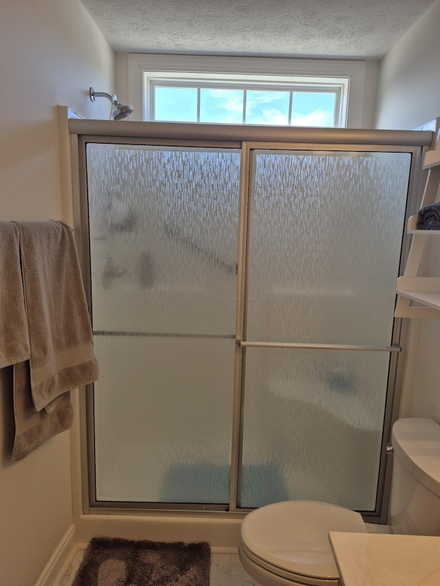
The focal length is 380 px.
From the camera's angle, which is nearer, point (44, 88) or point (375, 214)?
point (44, 88)

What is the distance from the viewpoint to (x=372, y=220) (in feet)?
5.11

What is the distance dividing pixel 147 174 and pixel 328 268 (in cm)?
84

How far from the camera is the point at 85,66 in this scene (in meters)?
1.62

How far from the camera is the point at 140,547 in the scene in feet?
5.66

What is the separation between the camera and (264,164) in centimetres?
152

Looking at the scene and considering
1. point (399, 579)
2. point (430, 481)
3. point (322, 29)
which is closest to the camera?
point (399, 579)

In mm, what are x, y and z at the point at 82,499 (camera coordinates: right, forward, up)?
(-635, 1751, -955)

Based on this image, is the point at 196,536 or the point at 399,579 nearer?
the point at 399,579

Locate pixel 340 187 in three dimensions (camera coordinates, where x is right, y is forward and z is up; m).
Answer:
(0.49, 1.54, 0.43)

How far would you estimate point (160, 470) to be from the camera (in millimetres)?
1771

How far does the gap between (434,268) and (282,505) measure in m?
1.08

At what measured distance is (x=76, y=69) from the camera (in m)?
1.54

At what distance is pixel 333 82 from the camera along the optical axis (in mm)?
2117

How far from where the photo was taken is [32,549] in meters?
1.36

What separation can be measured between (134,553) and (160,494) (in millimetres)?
254

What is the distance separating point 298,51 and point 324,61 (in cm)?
18

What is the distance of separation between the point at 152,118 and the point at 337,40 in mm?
1050

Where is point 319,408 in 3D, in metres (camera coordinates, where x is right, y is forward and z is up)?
(0.45, 1.70, -0.52)

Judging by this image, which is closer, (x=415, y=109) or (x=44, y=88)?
(x=44, y=88)

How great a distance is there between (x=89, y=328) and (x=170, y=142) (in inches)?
31.3

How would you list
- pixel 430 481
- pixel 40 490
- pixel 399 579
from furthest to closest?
pixel 40 490
pixel 430 481
pixel 399 579

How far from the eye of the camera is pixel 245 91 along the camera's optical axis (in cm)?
215
